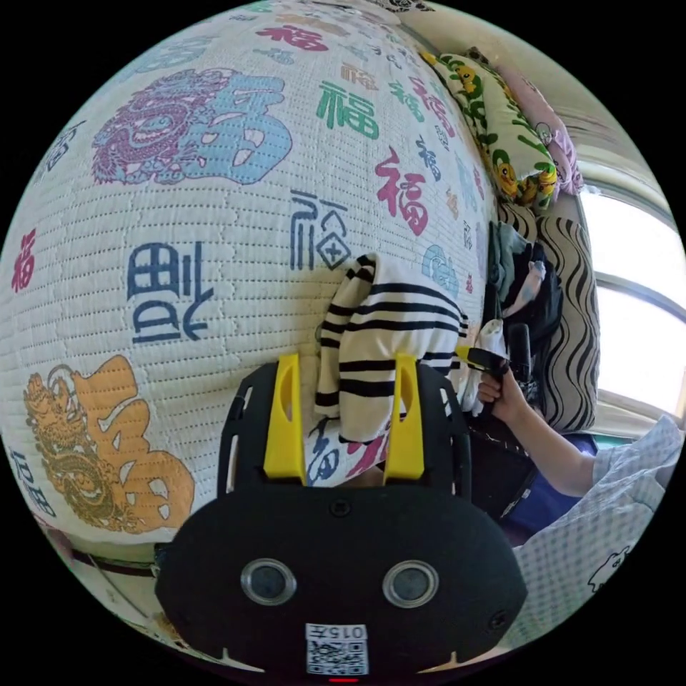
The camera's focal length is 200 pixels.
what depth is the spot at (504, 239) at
Looks like 48.5 centimetres.
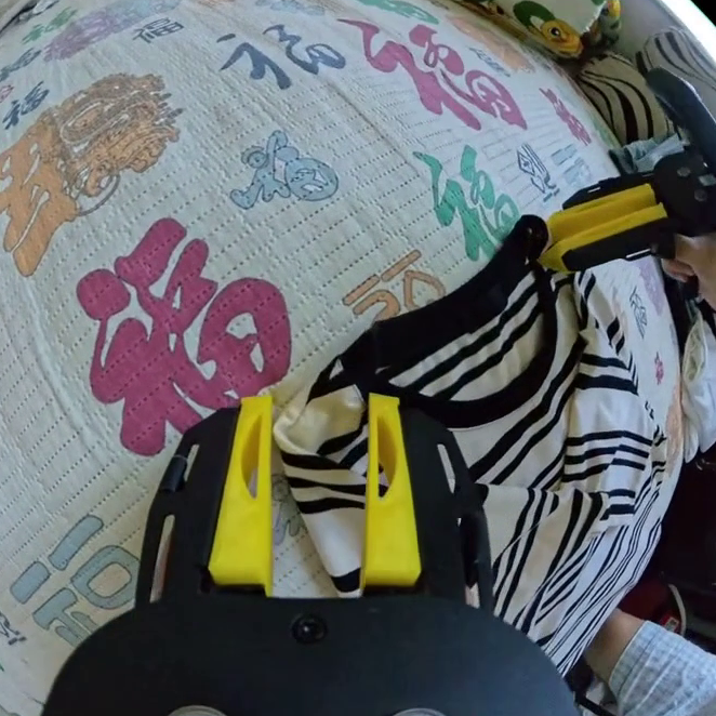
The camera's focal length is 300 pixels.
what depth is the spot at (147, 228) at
Looks like 14.6 centimetres.
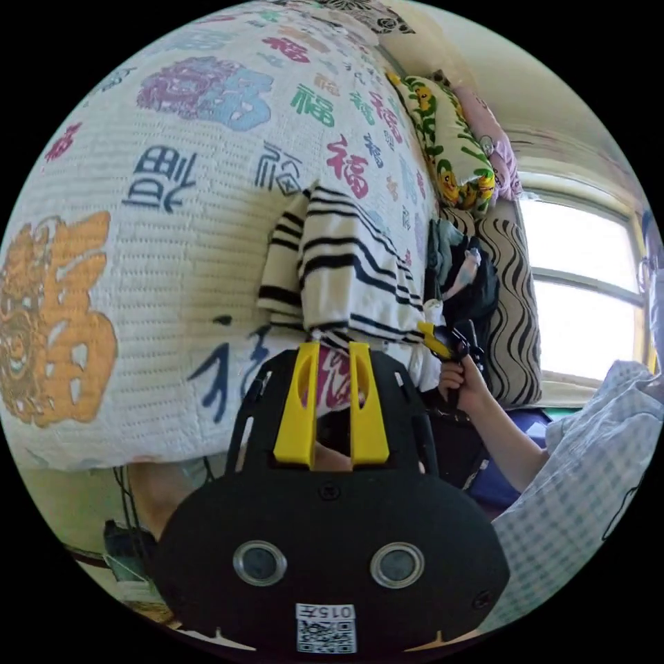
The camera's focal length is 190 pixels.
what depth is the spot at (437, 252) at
Looks like 60.1 centimetres.
